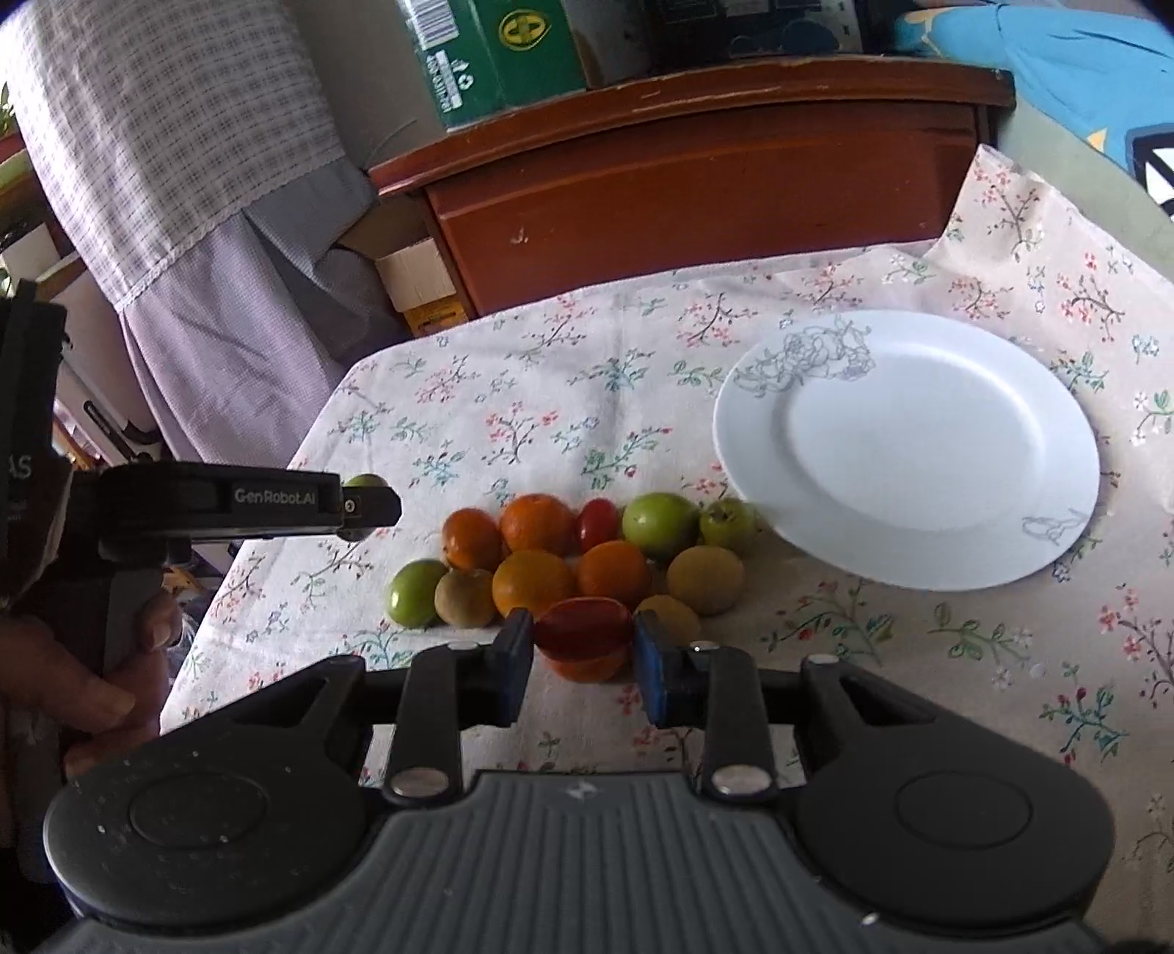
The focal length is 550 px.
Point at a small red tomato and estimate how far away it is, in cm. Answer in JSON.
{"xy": [596, 518], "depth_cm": 24.5}
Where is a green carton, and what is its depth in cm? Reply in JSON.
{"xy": [491, 57], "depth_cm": 28.0}
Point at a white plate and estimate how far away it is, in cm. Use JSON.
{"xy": [915, 452], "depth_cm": 22.5}
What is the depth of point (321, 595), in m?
0.28
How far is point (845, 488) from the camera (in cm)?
22.5
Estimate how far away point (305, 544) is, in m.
0.32
